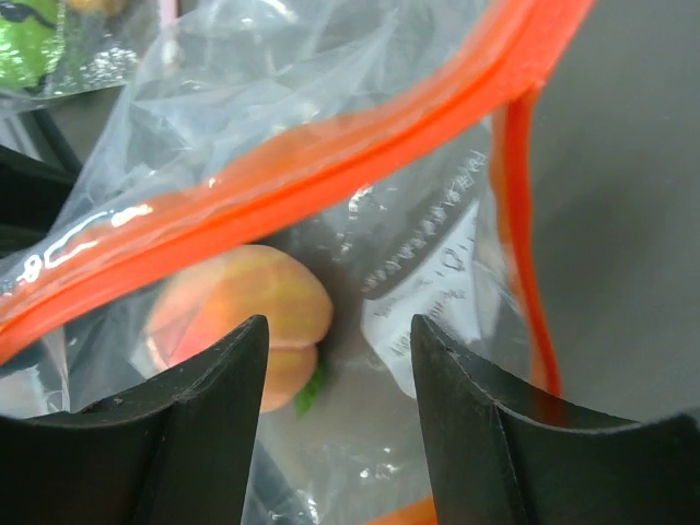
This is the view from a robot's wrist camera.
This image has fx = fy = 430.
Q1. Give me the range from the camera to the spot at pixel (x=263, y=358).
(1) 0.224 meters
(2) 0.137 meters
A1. (2)

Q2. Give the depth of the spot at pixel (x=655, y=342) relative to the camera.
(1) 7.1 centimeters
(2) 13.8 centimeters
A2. (2)

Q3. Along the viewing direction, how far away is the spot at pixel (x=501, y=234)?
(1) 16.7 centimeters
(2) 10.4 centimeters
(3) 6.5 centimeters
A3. (1)

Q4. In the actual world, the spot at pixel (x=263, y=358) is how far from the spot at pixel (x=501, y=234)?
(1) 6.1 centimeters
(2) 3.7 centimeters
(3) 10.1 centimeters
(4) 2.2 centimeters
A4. (3)

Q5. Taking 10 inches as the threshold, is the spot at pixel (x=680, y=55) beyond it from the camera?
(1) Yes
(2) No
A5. (2)

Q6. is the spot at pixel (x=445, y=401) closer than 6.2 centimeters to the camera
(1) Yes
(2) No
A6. (2)

